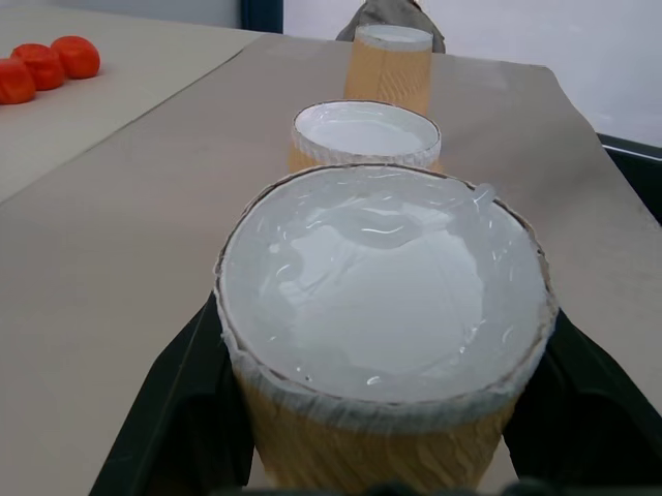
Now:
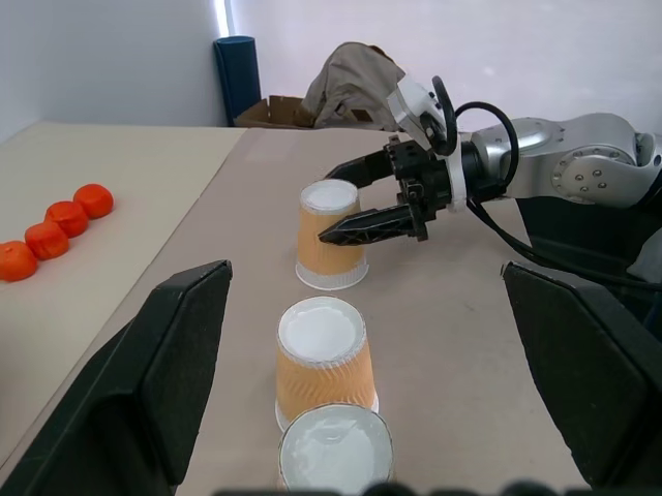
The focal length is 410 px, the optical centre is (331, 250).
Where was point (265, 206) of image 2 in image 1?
[281, 93]
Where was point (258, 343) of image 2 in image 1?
hidden
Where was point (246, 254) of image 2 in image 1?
[253, 129]
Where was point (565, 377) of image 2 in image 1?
on the gripper
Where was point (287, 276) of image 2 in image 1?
hidden
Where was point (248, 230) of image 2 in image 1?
[259, 110]
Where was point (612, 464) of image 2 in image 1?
on the gripper
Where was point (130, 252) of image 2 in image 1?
[110, 111]
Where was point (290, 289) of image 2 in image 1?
hidden
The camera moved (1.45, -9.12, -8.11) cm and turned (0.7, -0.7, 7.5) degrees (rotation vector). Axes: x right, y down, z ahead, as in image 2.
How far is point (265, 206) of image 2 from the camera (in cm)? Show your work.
In image 1: (281, 93)
Lens distortion: small
Corrected for the turn = (281, 93) rotated by (-0.7, 0.7, -7.5) degrees = (267, 106)
Shift in y = 106 - 206 = -100 px
Pixels from centre = 106 - 250 = -144 px
Depth = (focal length * move down - pixels from centre * move ahead) / shift = (410 * (-9.12) - (-144) * (-8.11)) / (-100) = (-3739.2 - 1167.84) / (-100) = -4907.04 / (-100) = 49.1 cm
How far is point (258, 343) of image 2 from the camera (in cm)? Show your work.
In image 1: hidden, so can't triangulate
Depth by eye ≈ 32.9 cm
